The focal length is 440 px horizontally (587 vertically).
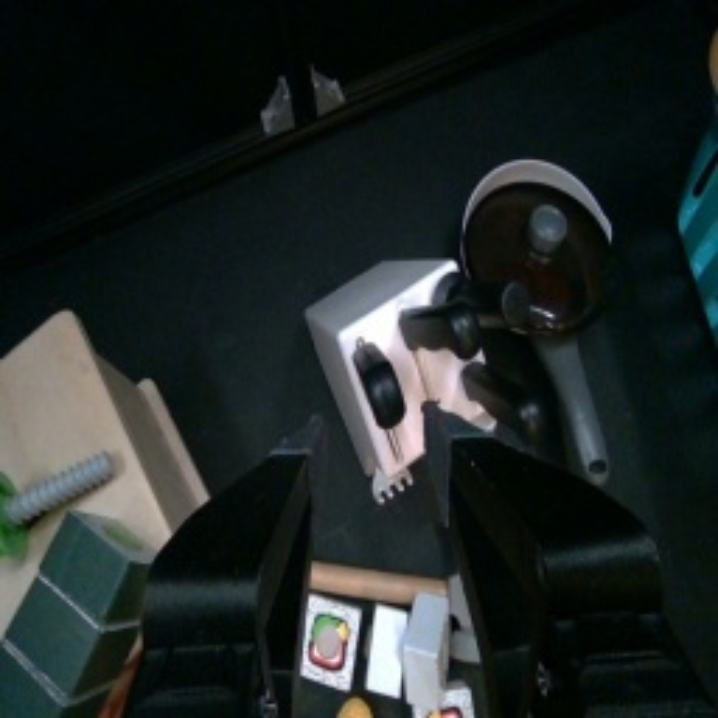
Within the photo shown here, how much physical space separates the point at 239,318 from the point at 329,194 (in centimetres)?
11.0

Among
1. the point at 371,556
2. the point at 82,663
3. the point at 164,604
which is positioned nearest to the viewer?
the point at 164,604

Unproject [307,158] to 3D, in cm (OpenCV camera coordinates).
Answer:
(-4.6, -13.3, 38.2)

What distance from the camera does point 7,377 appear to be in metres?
0.230

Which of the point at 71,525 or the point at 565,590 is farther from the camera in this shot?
the point at 71,525

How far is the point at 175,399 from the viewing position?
0.333 meters

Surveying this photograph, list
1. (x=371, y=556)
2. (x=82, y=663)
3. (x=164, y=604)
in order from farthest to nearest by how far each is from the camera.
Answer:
(x=371, y=556) > (x=82, y=663) > (x=164, y=604)

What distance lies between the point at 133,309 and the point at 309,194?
160mm

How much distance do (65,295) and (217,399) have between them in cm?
14.7

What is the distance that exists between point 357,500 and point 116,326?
0.217 meters

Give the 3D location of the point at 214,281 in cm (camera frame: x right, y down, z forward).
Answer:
(-11.8, -4.9, 35.6)

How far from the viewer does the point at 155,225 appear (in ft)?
1.212

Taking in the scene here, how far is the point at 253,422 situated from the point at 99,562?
0.155m

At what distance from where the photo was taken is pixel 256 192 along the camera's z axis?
0.374m

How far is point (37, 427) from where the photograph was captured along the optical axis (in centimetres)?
22.4

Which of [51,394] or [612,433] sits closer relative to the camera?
[51,394]

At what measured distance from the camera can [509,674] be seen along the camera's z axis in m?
0.099

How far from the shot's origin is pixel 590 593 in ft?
0.234

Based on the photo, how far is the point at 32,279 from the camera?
360 millimetres

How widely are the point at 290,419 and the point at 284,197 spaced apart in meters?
0.144

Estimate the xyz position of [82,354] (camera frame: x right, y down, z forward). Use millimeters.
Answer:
(-149, -3, 234)

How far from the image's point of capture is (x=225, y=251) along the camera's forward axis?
363 mm
